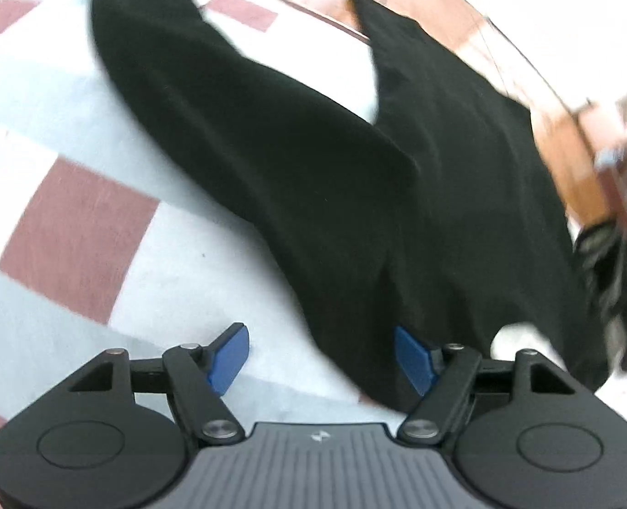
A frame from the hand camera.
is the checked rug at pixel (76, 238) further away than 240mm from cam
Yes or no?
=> No
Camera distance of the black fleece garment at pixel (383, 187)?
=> Roughly 22.4cm
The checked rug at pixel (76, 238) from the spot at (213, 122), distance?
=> Roughly 10.4cm
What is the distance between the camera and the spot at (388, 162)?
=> Roughly 21.9cm
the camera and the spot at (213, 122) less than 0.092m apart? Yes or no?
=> No
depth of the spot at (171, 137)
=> Roughly 18.1cm
